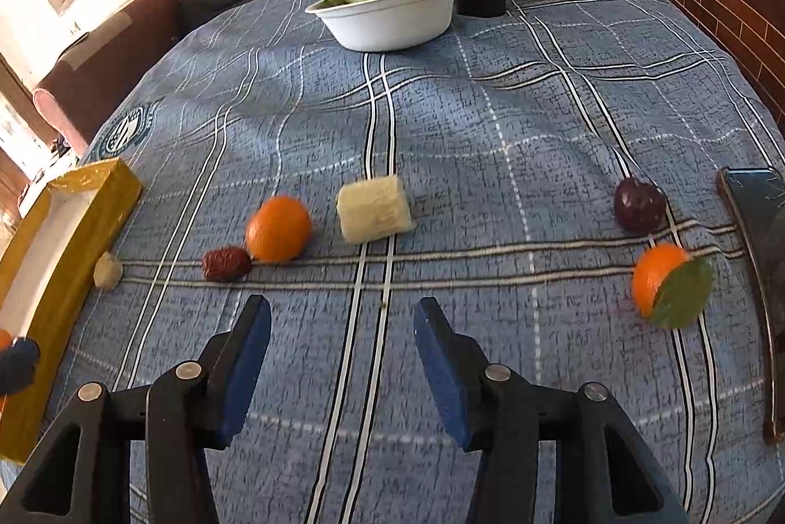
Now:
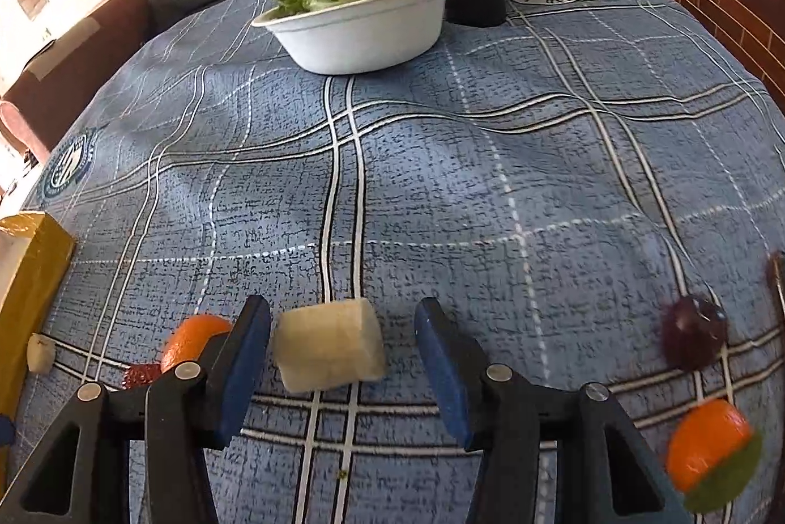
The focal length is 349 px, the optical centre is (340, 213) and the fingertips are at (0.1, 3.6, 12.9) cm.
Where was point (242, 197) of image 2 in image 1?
[303, 132]
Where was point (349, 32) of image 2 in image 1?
[381, 19]
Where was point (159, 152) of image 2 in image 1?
[225, 110]
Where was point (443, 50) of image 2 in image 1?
[453, 34]
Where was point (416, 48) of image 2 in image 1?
[432, 32]
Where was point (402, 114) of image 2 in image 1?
[422, 75]
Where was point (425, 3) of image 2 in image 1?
out of view
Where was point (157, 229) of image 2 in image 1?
[226, 165]
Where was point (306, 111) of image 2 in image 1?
[349, 77]
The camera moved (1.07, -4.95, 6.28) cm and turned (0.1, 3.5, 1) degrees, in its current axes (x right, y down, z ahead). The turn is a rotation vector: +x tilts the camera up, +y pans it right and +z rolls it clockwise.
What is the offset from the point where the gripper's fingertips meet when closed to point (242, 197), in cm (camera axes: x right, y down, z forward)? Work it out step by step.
Same point in image 1: (303, 132)
Lens distortion: small
With the camera's turn undone = (303, 132) rotated by (-0.1, -3.5, -1) degrees = (280, 133)
Disparity in y = 133 - 197 = -64 px
Pixels from centre = 133 - 213 = -80 px
Depth = (focal length * move down - pixels from centre * move ahead) / disparity = (349 * (-4.95) - (-80) * 6.28) / (-64) = (-1727.55 - (-502.4)) / (-64) = -1225.15 / (-64) = 19.1 cm
Right of the camera = (x - centre x) * depth / focal length = (242 - 340) * 19.1 / 349 = -5.4 cm
Down from the camera = (y - centre y) * depth / focal length = (197 - 213) * 19.1 / 349 = -0.9 cm
From the fingertips = (right, down, depth) - fingertips = (-5.4, -0.9, 19.1) - (0.1, 3.6, 12.9) = (-5.5, -4.5, 6.2) cm
If I closed now, would that point be between the fingertips? no
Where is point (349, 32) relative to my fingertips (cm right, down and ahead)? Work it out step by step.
Same point in image 1: (381, 19)
Lens distortion: too large to triangulate
Depth by eye ~ 18.6 cm
Right of the camera ~ 0.5 cm
Down from the camera ~ -10.7 cm
From the fingertips = (right, down, depth) - fingertips = (0.5, -10.7, 18.6) - (0.1, 3.6, 12.9) = (0.4, -14.3, 5.7) cm
If I closed now, would that point be between the fingertips? no
